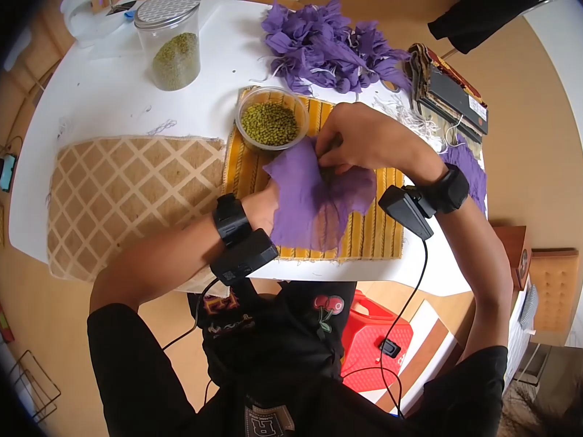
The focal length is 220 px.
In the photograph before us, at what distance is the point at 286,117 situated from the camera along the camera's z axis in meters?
0.29

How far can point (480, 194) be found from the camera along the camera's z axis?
0.42 metres

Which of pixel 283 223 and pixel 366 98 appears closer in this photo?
pixel 283 223

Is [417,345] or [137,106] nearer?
[137,106]

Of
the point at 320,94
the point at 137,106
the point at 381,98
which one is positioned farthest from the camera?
the point at 381,98

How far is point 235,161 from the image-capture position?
0.947 ft

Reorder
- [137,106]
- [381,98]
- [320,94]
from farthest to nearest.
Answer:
[381,98] > [320,94] > [137,106]

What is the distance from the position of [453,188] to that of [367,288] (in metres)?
1.11

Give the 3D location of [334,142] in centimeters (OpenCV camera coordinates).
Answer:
(5.1, -9.3, 25.9)

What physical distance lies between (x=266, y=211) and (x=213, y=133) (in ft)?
0.48

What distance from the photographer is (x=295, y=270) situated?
0.31m

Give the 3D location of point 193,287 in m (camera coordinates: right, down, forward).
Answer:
(-0.140, 0.096, 0.283)

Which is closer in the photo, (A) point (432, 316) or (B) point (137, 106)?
(B) point (137, 106)

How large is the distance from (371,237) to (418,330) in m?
1.34

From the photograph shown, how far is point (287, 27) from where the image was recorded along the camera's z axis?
27.0 centimetres

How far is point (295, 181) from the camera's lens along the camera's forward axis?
9.78 inches

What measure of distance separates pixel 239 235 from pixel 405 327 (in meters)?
0.73

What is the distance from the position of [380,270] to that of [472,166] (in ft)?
1.29

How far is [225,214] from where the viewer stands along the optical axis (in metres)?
0.23

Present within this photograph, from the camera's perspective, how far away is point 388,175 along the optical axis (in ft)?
0.89

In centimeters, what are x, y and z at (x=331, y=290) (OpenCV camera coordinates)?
(10.0, 18.5, 54.6)

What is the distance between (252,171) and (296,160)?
7.2 centimetres

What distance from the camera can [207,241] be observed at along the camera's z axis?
23.0 centimetres
